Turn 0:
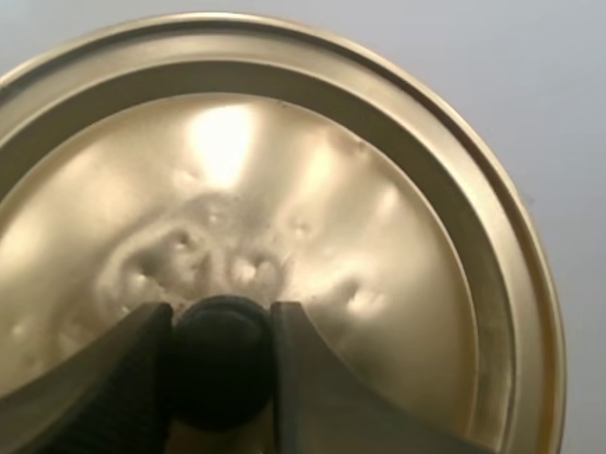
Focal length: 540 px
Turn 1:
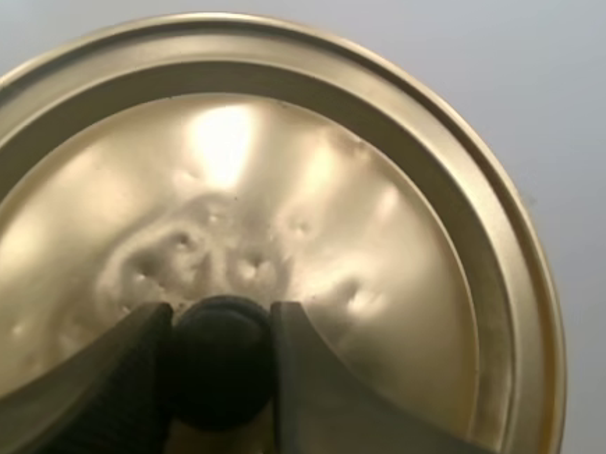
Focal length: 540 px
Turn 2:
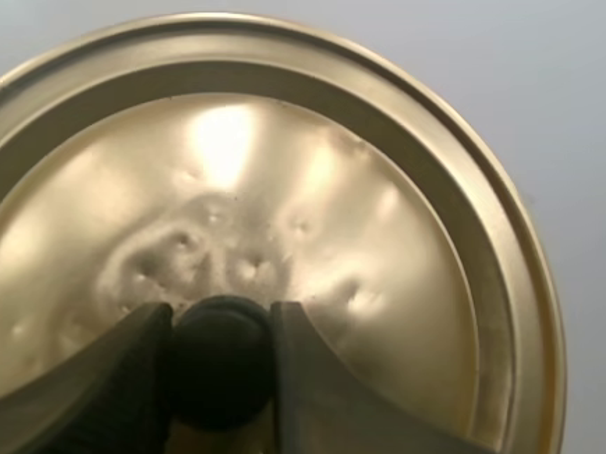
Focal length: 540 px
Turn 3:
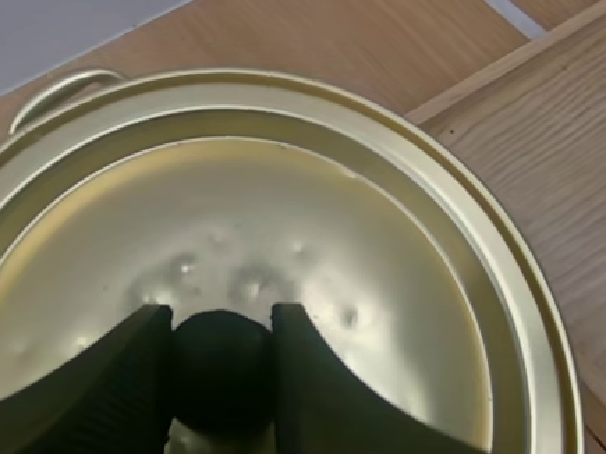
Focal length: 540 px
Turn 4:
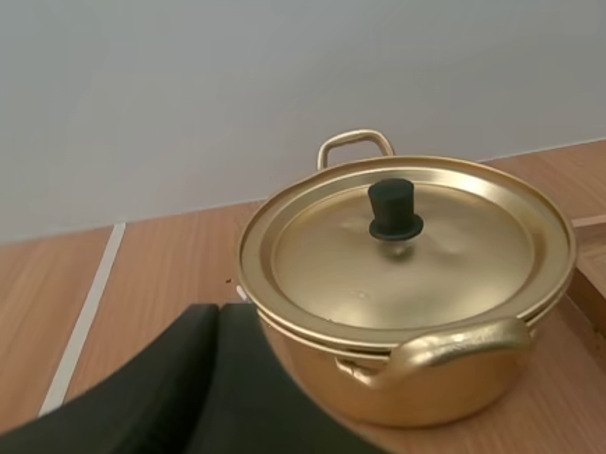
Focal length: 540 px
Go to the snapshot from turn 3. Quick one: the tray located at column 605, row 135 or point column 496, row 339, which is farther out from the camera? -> tray located at column 605, row 135
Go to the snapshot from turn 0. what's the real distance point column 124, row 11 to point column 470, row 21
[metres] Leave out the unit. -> 0.284
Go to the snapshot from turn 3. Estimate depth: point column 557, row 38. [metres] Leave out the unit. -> 0.277
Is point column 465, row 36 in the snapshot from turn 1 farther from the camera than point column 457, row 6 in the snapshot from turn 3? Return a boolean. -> true
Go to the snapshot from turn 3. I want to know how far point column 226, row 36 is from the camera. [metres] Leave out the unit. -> 0.308
